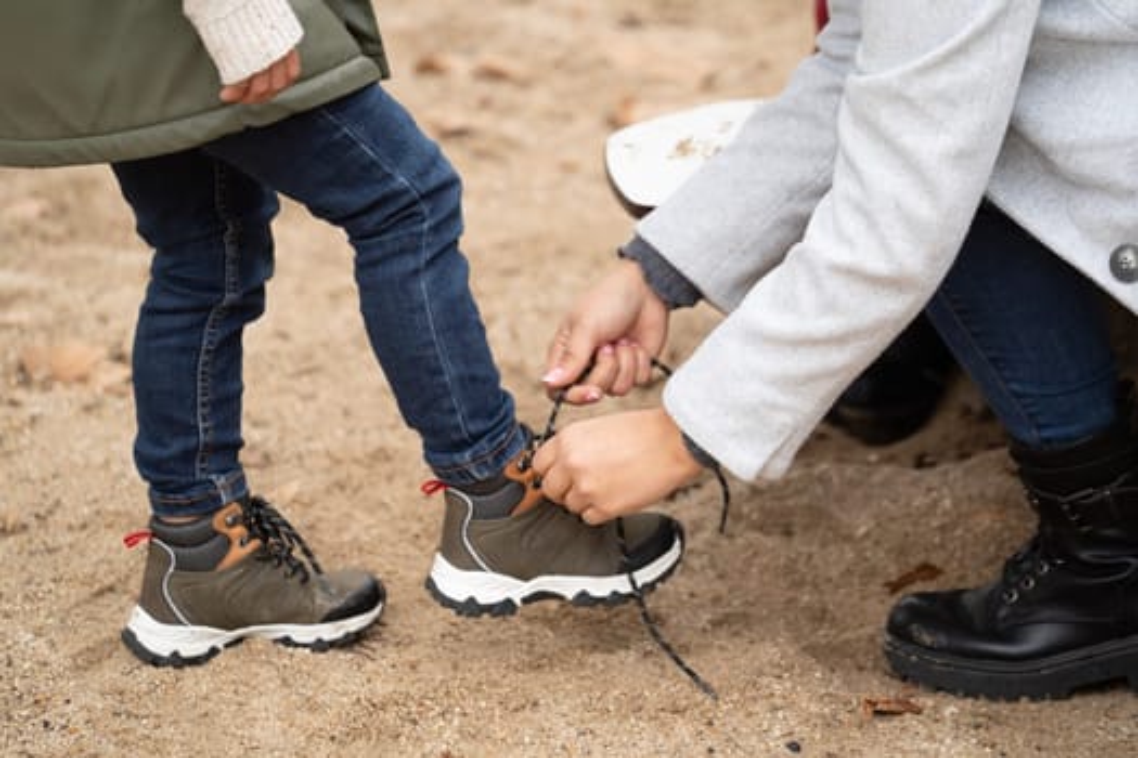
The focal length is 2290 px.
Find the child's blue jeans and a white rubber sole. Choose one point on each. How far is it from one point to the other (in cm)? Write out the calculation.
Child's blue jeans: pixel (235, 269), depth ~ 168.1 cm
White rubber sole: pixel (217, 639), depth ~ 174.9 cm
Gap in the image plane ~ 28.1 cm
Depth gap = 174.9 - 168.1 = 6.8 cm
Distance = sqrt(gap in the image plane**2 + depth gap**2) = sqrt(28.1**2 + 6.8**2) = 28.9 cm
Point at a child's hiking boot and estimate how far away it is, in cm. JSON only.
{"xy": [241, 590], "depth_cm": 173.6}
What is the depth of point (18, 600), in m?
1.813
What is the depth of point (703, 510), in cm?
198.9
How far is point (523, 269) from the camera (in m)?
2.469
